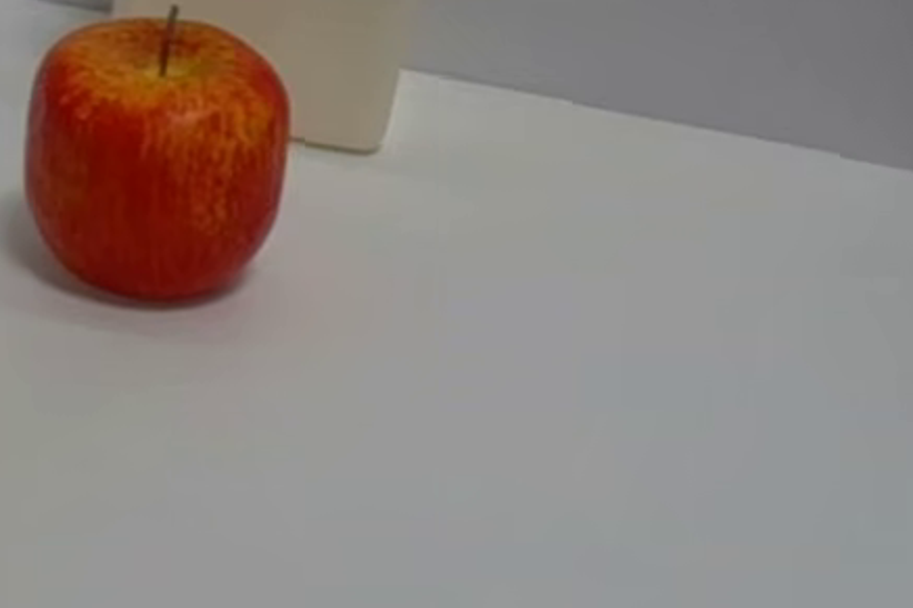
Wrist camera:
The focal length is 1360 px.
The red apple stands 2.7 in high.
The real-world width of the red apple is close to 2.8 in.
